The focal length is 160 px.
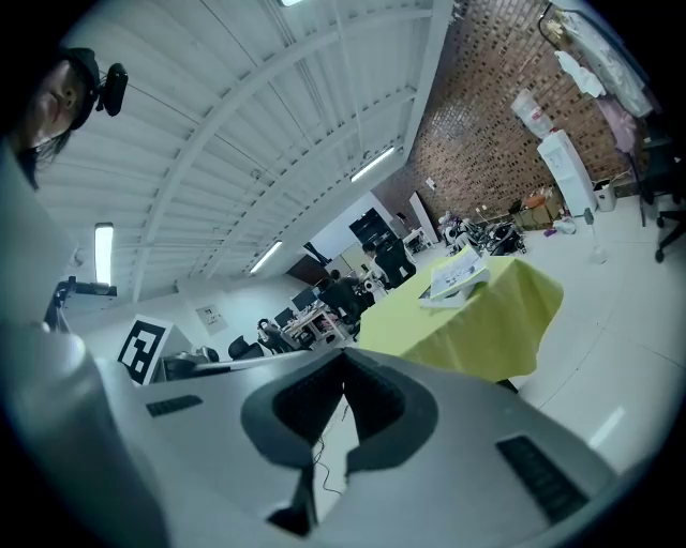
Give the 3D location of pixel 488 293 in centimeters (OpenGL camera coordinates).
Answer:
(41.1, -5.8, -37.0)

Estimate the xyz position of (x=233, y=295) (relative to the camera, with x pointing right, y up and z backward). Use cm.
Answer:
(-280.9, -57.7, -365.8)

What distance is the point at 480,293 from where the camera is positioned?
0.377 metres

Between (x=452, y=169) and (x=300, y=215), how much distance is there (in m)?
3.762

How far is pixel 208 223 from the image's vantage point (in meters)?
2.123

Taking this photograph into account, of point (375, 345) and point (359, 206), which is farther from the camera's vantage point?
point (359, 206)

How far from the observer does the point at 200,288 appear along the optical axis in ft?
9.573

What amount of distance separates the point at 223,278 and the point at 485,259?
4899 mm

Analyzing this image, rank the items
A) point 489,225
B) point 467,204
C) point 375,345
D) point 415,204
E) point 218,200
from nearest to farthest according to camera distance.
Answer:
point 375,345 < point 218,200 < point 489,225 < point 467,204 < point 415,204

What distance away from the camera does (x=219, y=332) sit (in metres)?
2.725

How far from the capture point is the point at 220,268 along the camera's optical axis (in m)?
3.487

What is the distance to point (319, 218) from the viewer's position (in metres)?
4.535

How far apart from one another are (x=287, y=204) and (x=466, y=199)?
392.1 cm

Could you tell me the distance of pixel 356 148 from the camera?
2924 mm

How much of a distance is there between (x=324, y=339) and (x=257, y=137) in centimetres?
409.1

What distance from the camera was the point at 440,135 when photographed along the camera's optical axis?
2228 millimetres

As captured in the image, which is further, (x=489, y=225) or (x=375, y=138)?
(x=375, y=138)
